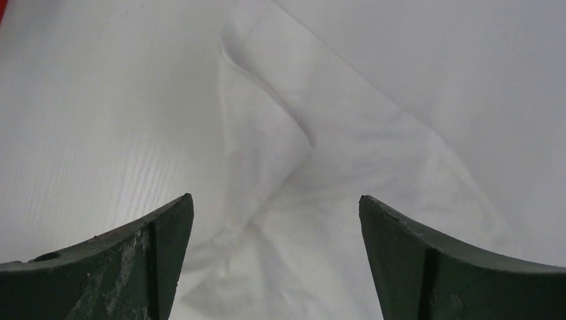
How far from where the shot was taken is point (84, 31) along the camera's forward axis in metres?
0.238

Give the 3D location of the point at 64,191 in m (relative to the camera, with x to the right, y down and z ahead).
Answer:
(-0.182, 0.024, 0.238)

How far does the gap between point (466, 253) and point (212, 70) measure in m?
0.212

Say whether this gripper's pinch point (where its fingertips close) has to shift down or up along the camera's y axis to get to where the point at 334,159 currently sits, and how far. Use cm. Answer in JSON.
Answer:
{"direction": "up", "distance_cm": 2.3}

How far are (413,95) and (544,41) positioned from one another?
0.109 meters

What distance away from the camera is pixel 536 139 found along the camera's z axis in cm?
22.2

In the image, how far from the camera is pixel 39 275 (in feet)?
0.177

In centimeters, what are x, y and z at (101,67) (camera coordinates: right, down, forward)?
(-15.1, -7.9, 23.7)

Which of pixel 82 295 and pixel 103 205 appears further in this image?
pixel 103 205

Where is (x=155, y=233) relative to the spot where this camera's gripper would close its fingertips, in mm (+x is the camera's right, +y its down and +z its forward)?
(-42, 5, -46)

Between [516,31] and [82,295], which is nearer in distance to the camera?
[82,295]

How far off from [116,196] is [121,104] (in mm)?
76

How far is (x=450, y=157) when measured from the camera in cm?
22.4

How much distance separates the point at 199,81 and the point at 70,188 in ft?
0.460

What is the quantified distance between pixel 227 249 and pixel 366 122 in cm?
14.9

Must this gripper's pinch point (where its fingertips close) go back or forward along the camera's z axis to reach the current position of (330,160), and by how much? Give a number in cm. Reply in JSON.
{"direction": "forward", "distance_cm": 7.9}

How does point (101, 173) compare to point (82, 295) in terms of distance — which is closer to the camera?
point (82, 295)

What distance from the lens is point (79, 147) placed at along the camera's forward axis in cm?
23.7

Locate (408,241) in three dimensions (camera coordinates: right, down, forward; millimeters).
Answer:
(40, 26, 92)

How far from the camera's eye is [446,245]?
8.5cm

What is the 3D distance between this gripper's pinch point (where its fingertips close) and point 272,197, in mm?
81

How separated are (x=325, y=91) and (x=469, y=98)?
0.371 ft

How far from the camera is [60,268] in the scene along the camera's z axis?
0.197ft

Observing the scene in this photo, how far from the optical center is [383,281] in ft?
0.376

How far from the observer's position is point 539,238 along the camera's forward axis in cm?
22.1
